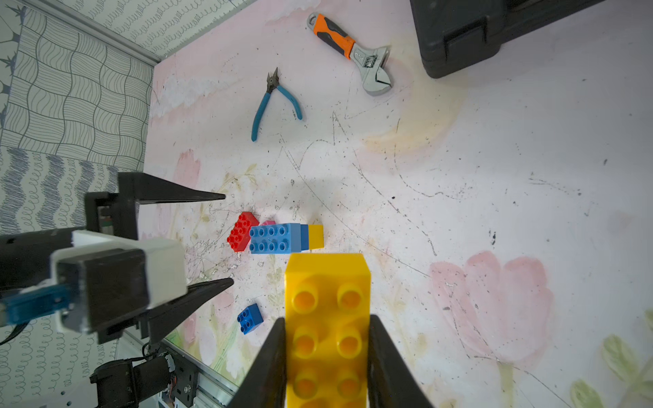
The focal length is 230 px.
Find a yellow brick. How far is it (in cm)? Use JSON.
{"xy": [327, 279], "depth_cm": 8.3}
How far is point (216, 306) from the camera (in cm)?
45.3
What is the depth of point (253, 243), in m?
0.278
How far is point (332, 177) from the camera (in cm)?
34.1
